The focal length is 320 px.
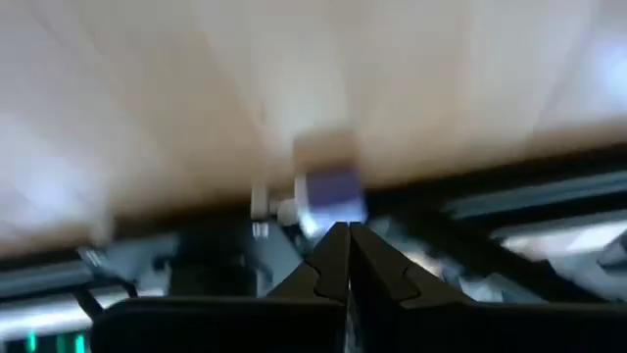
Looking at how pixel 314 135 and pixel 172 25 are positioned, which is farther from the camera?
pixel 314 135

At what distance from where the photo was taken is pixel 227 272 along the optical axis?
20.1cm

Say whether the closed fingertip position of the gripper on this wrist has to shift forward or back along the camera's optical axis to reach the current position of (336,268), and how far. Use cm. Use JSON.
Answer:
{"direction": "back", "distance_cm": 3.8}

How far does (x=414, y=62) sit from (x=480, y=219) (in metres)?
0.12

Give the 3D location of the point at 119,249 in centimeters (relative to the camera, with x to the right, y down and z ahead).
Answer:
(-12.0, 4.2, 19.1)

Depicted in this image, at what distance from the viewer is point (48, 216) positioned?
0.20m

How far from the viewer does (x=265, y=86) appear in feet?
0.44

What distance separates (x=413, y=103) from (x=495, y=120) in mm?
49

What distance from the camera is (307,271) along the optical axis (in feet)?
0.23

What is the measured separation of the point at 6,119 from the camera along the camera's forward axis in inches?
5.37

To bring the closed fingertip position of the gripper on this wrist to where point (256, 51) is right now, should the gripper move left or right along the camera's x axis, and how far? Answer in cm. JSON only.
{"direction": "left", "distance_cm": 3.3}

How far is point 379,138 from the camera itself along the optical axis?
166mm

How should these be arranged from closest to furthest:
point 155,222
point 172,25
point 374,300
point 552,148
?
point 374,300 < point 172,25 < point 552,148 < point 155,222

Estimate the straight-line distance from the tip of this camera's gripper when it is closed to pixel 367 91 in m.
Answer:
0.07

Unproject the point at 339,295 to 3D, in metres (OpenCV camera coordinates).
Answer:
(0.004, 0.022, 0.060)

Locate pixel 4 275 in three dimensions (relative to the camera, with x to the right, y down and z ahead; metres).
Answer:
(-0.228, 0.069, 0.230)

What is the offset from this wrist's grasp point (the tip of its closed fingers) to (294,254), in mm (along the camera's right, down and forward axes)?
(-24, 29, 95)

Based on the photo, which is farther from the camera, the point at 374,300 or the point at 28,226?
the point at 28,226

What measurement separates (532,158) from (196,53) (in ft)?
0.64

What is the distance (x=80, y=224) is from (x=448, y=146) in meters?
0.24

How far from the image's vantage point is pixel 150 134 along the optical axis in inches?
5.93

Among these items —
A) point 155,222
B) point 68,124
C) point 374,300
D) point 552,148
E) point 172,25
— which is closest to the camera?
point 374,300

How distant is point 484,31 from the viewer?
12.2cm

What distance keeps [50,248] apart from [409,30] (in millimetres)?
275

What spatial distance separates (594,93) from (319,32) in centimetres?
14.0

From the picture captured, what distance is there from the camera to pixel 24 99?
0.424ft

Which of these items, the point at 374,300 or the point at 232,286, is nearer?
the point at 374,300
